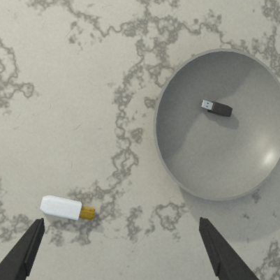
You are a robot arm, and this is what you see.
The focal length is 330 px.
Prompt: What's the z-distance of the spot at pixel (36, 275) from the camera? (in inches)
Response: 13.4 in.

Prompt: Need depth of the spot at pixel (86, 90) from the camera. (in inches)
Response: 13.6 in.

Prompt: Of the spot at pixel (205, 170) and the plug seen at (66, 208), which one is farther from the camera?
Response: The spot at pixel (205, 170).

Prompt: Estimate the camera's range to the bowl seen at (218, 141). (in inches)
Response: 15.4 in.

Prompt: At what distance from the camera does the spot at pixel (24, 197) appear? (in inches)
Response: 13.1 in.

